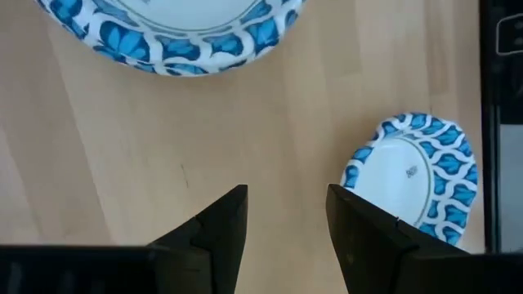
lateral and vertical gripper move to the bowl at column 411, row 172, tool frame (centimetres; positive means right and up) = [16.9, -7.9]
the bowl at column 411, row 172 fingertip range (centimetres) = 27.0
